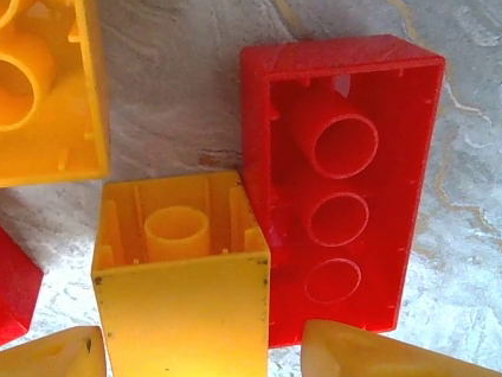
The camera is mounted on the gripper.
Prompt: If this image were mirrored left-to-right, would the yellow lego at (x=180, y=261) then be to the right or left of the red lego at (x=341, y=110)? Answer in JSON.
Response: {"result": "right"}

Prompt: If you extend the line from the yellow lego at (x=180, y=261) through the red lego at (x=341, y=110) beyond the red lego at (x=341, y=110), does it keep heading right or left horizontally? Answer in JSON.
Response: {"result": "right"}

